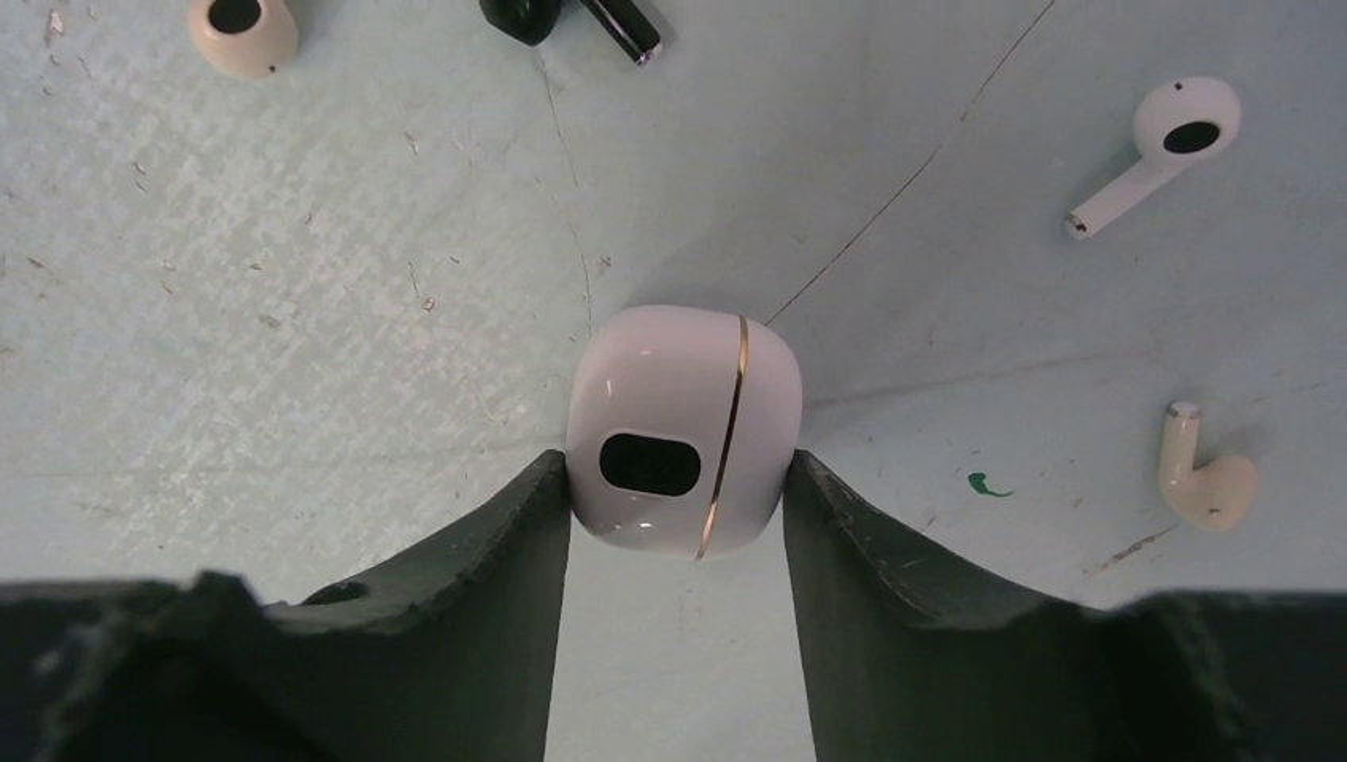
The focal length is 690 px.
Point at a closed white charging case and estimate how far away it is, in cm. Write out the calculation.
Pixel: (683, 416)
Opposite edges: (662, 554), (703, 310)
Size in the image = sqrt((703 - 662)^2 + (554 - 310)^2) = 247 px
Real size: about 4.9 cm
Depth = focal length * real size / size in the image = 690 * 4.9 / 247 = 13.7 cm
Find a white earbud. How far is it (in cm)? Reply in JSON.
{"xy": [1157, 151], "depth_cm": 11.9}
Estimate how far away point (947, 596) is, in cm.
7.2
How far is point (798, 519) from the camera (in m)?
0.122
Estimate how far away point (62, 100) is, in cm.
12.0
